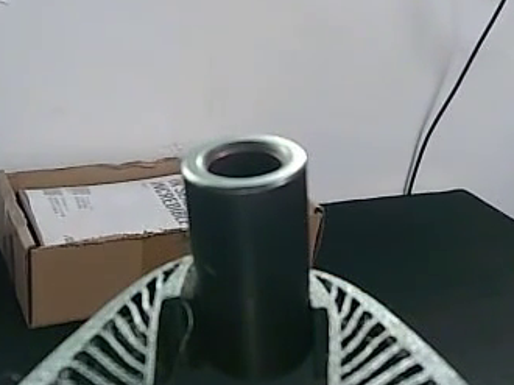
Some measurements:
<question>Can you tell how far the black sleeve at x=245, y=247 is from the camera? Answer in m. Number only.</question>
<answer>0.113</answer>
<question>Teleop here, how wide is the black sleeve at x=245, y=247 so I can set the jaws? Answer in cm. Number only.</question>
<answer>2.0</answer>
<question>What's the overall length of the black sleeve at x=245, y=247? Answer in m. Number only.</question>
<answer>0.042</answer>
